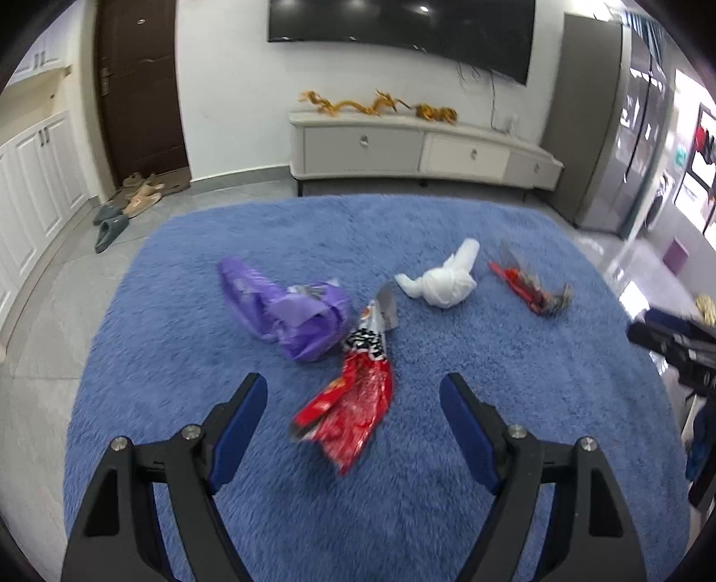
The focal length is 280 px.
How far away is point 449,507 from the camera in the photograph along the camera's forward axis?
0.362 ft

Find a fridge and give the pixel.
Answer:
[604, 121]

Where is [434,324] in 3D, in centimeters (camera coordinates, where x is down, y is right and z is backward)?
(1.7, 5.9, -19.4)

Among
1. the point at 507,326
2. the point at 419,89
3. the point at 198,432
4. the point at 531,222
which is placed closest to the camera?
the point at 198,432

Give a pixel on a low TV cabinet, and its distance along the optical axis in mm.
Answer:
(420, 152), 1192 mm

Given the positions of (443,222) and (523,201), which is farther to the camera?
(523,201)

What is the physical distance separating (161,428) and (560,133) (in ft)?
7.667

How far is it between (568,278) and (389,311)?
0.235 meters

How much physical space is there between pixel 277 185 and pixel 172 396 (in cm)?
142.4

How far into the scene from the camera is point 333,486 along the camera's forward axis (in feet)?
0.389

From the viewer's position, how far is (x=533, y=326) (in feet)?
0.646

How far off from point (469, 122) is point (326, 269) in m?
1.709

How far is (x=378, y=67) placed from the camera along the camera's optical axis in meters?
1.016

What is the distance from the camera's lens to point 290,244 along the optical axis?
24.9cm

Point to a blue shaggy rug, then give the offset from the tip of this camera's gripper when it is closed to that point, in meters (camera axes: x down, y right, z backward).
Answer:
[447, 515], offset (0.079, 0.050, 0.024)

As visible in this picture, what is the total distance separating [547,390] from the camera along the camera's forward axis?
6.19 inches

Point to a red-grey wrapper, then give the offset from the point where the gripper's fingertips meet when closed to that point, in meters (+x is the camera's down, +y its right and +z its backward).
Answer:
[533, 290], offset (-0.044, 0.155, -0.071)

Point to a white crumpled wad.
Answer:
[442, 282]

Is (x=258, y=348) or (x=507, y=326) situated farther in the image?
(x=507, y=326)

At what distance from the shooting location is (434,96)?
3.871 feet

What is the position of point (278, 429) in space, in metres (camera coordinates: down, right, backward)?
(0.072, -0.043, -0.139)

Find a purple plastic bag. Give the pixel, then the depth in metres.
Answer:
(295, 308), 0.146 metres

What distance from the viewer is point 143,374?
148mm
